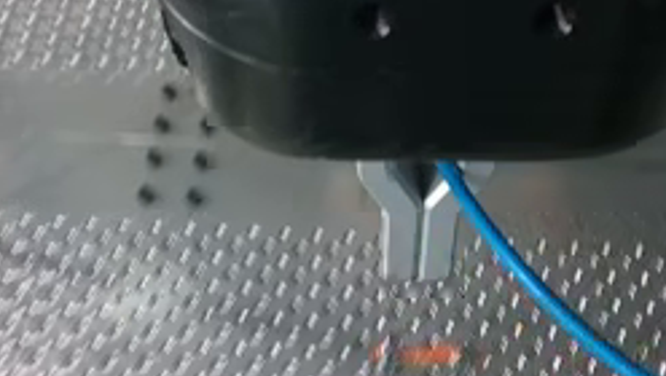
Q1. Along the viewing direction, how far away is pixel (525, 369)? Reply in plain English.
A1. Roughly 0.456 m from the viewpoint.

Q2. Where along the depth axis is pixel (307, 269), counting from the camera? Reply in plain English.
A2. Around 0.494 m.

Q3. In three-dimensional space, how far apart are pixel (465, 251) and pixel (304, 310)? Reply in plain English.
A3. Looks like 0.107 m.

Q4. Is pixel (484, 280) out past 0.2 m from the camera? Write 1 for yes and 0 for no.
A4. 1

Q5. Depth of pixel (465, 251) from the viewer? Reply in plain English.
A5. 0.503 m or so.

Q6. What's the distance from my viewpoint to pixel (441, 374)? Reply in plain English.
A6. The camera is 0.448 m from pixel (441, 374).

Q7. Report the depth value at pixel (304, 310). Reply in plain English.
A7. Somewhere near 0.478 m.

